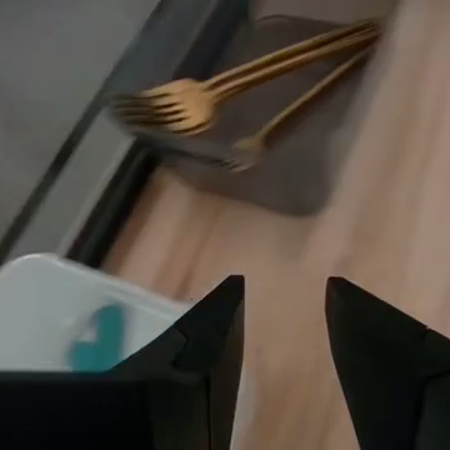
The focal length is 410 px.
the handle at (361, 25) left-right relation to gripper = right
remaining stroke from the gripper tips to the handle at (361, 25) = 24.1 cm
TCP vertical move in camera frame for the handle at (361, 25) = up
